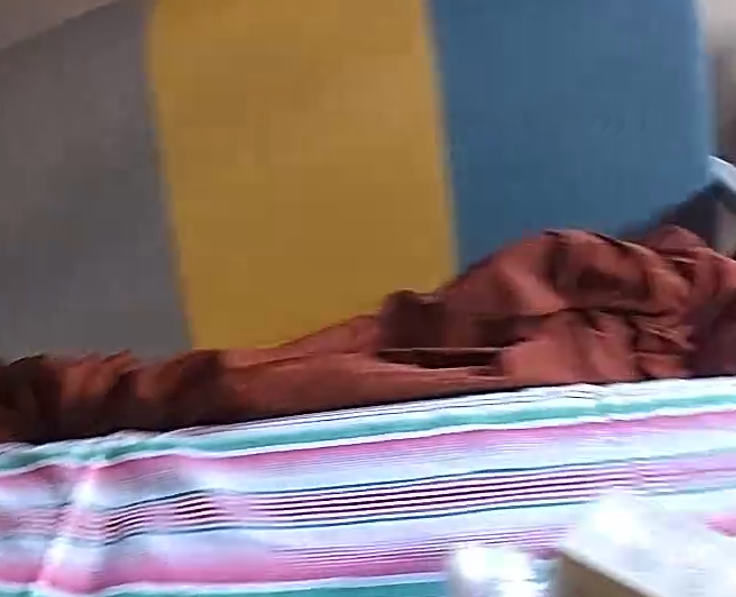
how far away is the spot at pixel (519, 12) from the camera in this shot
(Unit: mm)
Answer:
869
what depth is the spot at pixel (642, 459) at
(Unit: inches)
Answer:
14.7
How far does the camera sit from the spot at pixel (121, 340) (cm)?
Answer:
99.5
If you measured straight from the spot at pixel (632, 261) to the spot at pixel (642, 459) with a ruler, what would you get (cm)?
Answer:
28.2
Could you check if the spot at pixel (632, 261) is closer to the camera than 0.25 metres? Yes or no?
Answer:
No
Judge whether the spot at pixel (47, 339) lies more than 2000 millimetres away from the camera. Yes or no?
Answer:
No
